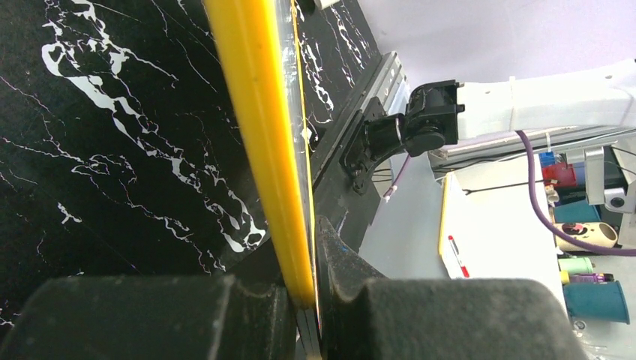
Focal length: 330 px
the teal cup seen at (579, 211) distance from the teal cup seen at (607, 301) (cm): 73
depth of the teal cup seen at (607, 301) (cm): 201
